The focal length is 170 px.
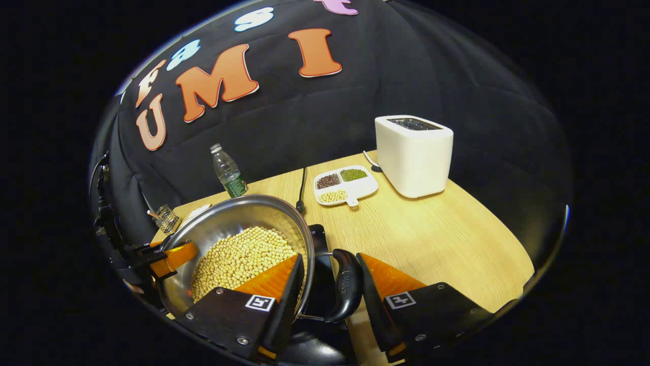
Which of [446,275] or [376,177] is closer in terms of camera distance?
[446,275]

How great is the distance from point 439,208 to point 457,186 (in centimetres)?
10.8

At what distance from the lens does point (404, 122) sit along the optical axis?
1.022 ft

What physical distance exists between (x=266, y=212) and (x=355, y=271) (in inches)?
6.19

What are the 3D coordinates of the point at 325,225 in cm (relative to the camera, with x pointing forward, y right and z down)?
(31.2, -0.3, 8.3)

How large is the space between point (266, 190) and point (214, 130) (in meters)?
0.376

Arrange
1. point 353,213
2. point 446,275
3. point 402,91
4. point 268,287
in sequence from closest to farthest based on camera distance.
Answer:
point 268,287, point 446,275, point 353,213, point 402,91

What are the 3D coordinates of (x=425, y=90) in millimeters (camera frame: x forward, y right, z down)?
(483, 423, -473)

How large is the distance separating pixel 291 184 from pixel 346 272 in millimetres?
426

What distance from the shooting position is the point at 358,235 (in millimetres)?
268

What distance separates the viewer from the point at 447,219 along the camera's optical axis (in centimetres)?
22.9

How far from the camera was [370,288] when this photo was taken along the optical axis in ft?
0.265

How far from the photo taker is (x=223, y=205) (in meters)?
0.231

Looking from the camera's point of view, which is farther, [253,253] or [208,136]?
[208,136]

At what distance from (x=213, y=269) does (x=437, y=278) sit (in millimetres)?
307

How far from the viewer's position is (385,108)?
0.549 m

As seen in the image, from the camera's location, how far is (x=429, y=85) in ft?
1.518

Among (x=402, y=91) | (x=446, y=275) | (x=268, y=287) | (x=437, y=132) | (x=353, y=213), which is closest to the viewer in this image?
(x=268, y=287)

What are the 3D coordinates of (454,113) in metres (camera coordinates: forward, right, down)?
(0.492, 0.573, -0.380)

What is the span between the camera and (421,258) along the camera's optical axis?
188mm

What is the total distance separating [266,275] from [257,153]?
61.1 centimetres

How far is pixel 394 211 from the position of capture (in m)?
0.292

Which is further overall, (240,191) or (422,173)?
(240,191)
